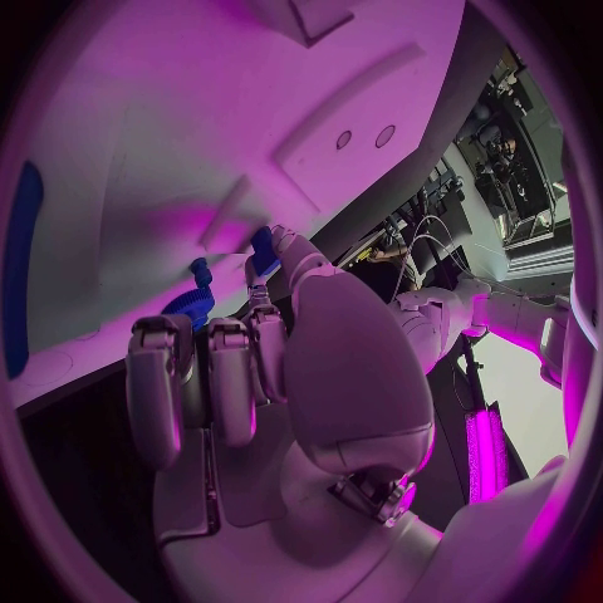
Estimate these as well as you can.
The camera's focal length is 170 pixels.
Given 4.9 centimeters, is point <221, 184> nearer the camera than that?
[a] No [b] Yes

a

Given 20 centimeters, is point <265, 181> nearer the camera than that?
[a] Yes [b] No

a

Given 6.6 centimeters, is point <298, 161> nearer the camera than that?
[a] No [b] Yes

a

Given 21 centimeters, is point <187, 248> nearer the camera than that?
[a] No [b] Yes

b

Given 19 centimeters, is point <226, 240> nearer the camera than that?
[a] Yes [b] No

a

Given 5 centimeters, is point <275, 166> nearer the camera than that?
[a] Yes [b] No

b

